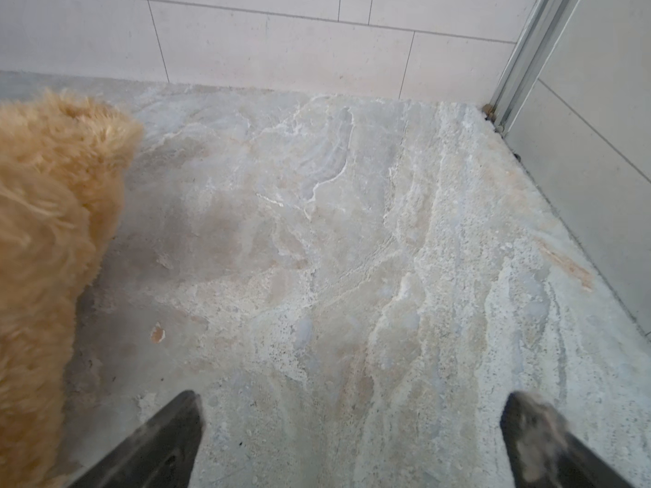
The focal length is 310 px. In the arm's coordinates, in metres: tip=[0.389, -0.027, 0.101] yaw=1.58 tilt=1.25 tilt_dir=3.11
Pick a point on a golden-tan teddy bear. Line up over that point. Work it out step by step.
Golden-tan teddy bear: at (31, 154)
Where the gripper would land: (322, 472)
Error right in the image ≈ -0.153 m
Error up in the image ≈ 0.103 m
Image right, in the arm's axes = (cos(yaw), sin(yaw)) = (cos(1.58), sin(1.58)) = (-0.009, 1.000)
Image up, in the arm's axes = (-sin(yaw), cos(yaw)) = (-1.000, -0.009)
Move = error right × image right + error up × image up = -0.153 × (-0.009, 1.000) + 0.103 × (-1.000, -0.009) = (-0.102, -0.154) m
Target = tip + move = (0.389, -0.027) + (-0.102, -0.154) = (0.287, -0.181) m
Length of the move = √((-0.102)² + (-0.154)²) = 0.185 m
Lined up before moving (within 0.02 m)? 0.185 ≥ 0.02, so no
